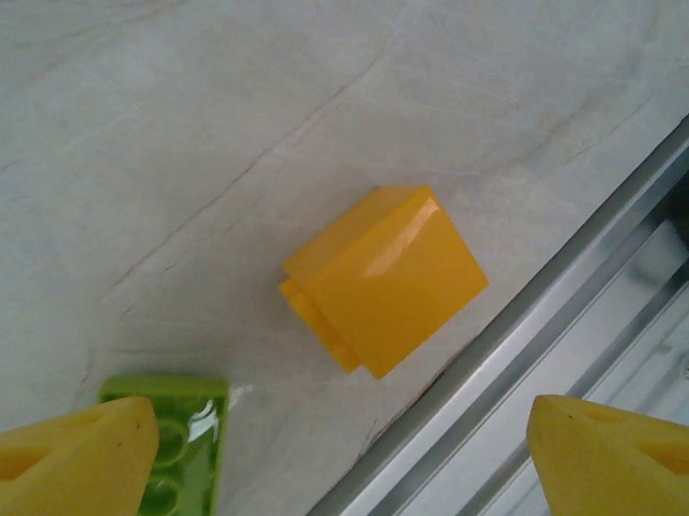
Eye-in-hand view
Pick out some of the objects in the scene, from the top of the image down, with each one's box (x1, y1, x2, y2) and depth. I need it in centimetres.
1. silver metal rail: [310, 119, 689, 516]; 15.9 cm
2. orange plastic block: [281, 186, 488, 378]; 9.9 cm
3. green toy brick: [98, 375, 228, 516]; 11.0 cm

